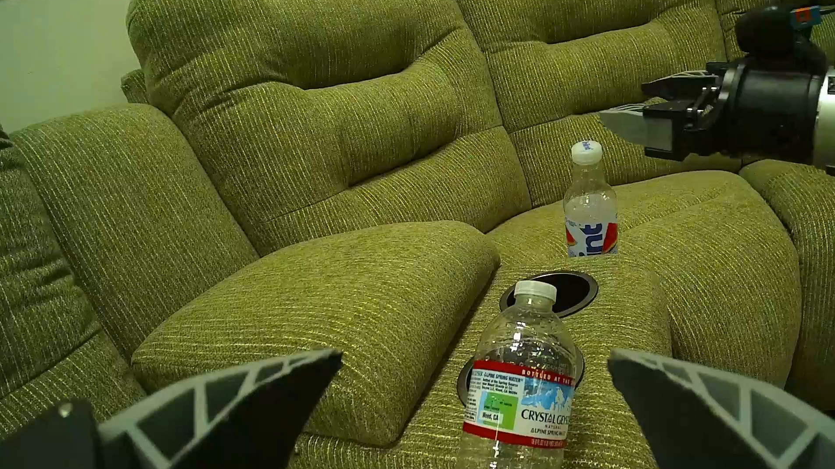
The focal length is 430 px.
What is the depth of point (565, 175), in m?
1.053
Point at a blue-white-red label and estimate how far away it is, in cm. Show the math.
Location: (517, 404)
Opposite edges: (467, 396), (570, 413)
Size in the image = sqrt((570 - 467)^2 + (413 - 396)^2) = 104 px
Actual size ≈ 5.9 cm
Depth = focal length * actual size / size in the image = 430 * 5.9 / 104 = 24.4 cm
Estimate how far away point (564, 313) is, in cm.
42.8
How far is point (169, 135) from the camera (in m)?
0.650
